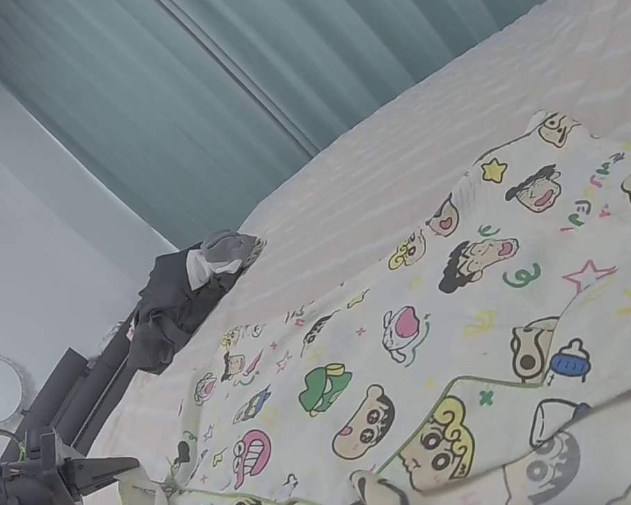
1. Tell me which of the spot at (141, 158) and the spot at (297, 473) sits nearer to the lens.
The spot at (297, 473) is closer to the camera.
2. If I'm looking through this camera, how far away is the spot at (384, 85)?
About 4.8 feet.
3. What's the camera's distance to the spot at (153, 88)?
Close to 6.2 feet.
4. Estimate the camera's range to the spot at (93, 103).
6.9 feet.
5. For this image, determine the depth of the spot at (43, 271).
7.5 feet from the camera.
